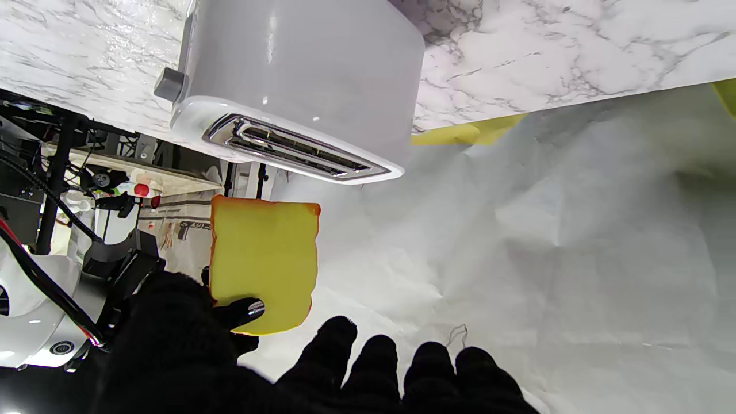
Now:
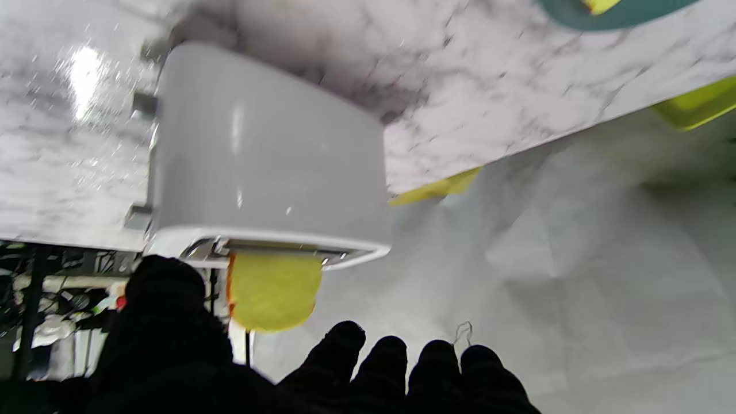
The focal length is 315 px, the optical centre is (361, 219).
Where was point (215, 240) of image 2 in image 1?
[237, 122]
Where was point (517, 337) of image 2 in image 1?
[502, 292]
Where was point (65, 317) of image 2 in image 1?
[87, 192]
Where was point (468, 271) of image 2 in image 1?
[474, 224]
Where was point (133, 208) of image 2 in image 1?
[165, 72]
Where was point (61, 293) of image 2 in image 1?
[84, 168]
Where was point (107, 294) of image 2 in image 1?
[127, 178]
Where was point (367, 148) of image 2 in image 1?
[403, 63]
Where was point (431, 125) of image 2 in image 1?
[476, 56]
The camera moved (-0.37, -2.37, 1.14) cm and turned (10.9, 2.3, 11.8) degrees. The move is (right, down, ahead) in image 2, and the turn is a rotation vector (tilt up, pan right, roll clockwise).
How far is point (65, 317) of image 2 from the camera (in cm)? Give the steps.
Same point in image 1: (87, 192)
Lens distortion: small
Without the rotation = (87, 192) rotated by (-10.9, -2.3, -11.8) degrees = (65, 313)
Parallax in y = 313 - 317 = -4 px, too small to triangulate
Depth: about 145.4 cm
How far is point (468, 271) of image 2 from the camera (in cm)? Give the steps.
Same point in image 1: (474, 224)
Lens distortion: small
Without the rotation = (474, 224) rotated by (-10.9, -2.3, -11.8) degrees = (466, 262)
Parallax in y = 262 - 271 = -9 px, too small to triangulate
Depth: about 83.7 cm
